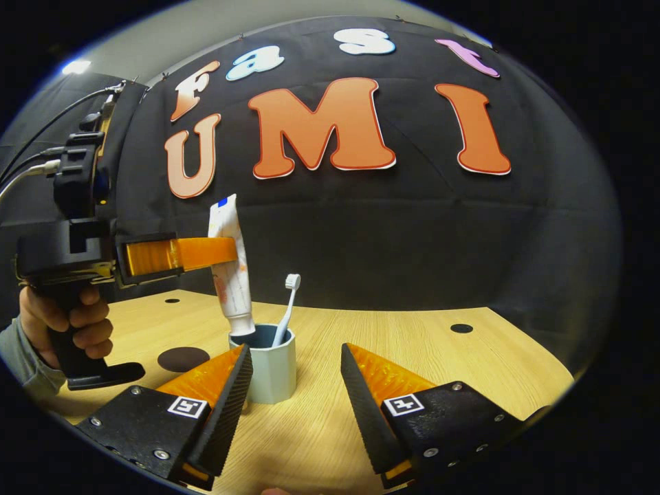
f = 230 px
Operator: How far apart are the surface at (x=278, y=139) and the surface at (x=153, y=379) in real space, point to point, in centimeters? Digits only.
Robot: 61.4
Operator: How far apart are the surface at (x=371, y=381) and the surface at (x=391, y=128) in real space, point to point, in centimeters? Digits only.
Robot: 51.3
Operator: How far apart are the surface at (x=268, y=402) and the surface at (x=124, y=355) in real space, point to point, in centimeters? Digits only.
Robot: 29.2
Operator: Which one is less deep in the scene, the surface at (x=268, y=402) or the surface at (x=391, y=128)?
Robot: surface at (x=268, y=402)
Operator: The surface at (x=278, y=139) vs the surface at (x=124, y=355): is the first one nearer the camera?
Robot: No.
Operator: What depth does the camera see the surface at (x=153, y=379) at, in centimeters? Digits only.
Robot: 18.1
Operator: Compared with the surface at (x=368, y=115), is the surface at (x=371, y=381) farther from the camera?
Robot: No.
